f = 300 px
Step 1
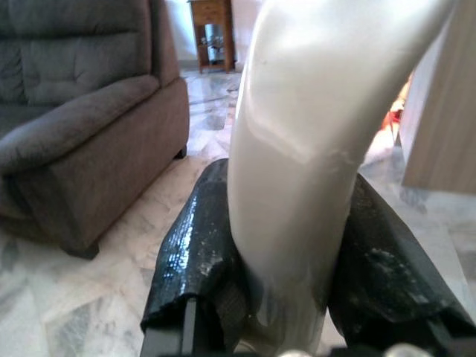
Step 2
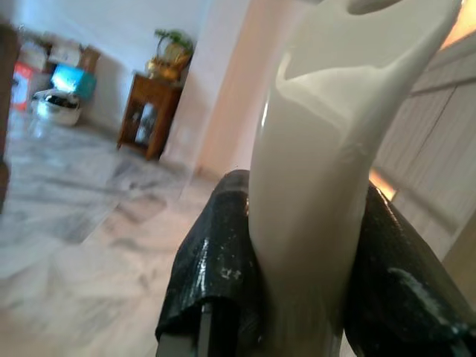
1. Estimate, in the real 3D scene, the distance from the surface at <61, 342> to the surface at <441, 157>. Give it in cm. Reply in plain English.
Going straight from the surface at <61, 342> to the surface at <441, 157> covers 122.7cm.
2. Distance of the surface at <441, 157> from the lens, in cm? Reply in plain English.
The surface at <441, 157> is at a depth of 83.6cm.
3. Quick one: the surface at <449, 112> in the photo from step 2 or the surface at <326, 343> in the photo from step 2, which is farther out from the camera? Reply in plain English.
Of the surface at <326, 343> in the photo from step 2 and the surface at <449, 112> in the photo from step 2, the camera is farther from the surface at <449, 112> in the photo from step 2.
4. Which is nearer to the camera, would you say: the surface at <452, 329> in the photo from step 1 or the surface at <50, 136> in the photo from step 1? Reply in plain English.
Out of the surface at <452, 329> in the photo from step 1 and the surface at <50, 136> in the photo from step 1, closest to the camera is the surface at <452, 329> in the photo from step 1.
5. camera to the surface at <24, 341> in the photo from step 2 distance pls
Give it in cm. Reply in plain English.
The distance from the camera to the surface at <24, 341> in the photo from step 2 is 87.4cm.
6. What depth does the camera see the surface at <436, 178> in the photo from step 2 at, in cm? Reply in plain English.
The image puts the surface at <436, 178> in the photo from step 2 at a depth of 82.1cm.
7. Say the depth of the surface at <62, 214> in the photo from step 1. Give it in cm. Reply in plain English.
The surface at <62, 214> in the photo from step 1 has a depth from the camera of 102.9cm.
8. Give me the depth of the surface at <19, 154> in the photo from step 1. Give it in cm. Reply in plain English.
Along the camera's viewing axis, the surface at <19, 154> in the photo from step 1 is 87.4cm out.
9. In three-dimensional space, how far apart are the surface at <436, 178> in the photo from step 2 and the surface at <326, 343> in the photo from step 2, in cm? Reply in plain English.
A string stretched from the surface at <436, 178> in the photo from step 2 to the surface at <326, 343> in the photo from step 2 would measure 92.1cm.
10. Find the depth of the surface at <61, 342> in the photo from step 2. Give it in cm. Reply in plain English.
The distance between the lens and the surface at <61, 342> in the photo from step 2 is 90.6cm.
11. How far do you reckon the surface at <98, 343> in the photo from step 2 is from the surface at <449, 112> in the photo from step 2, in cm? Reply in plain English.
As the crow flies, the surface at <98, 343> in the photo from step 2 to the surface at <449, 112> in the photo from step 2 is 126.6cm.
